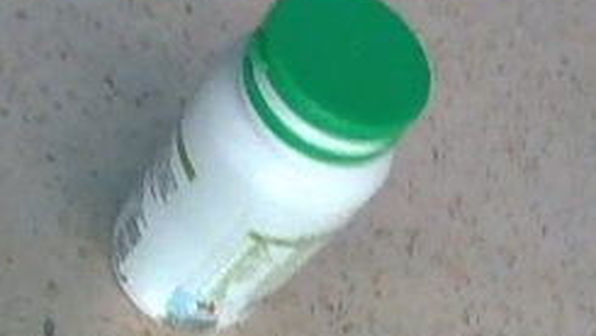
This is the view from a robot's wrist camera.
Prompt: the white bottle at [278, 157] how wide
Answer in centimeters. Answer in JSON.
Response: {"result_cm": 4.6}

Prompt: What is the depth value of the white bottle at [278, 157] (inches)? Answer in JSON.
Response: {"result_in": 8.0}

